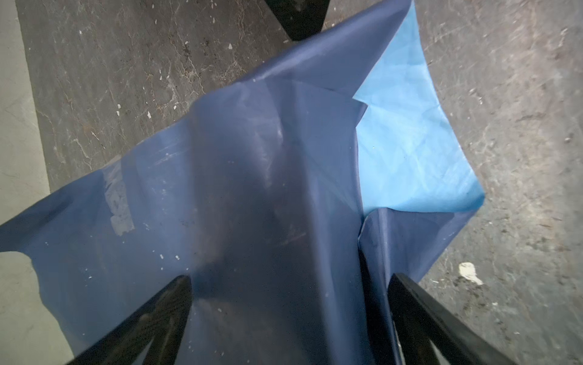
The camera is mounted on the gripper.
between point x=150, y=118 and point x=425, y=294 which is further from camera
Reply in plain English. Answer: point x=150, y=118
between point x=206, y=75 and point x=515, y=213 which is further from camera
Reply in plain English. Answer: point x=206, y=75
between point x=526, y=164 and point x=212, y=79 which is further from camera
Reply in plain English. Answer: point x=212, y=79
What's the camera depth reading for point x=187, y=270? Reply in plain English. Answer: 12 cm, roughly.
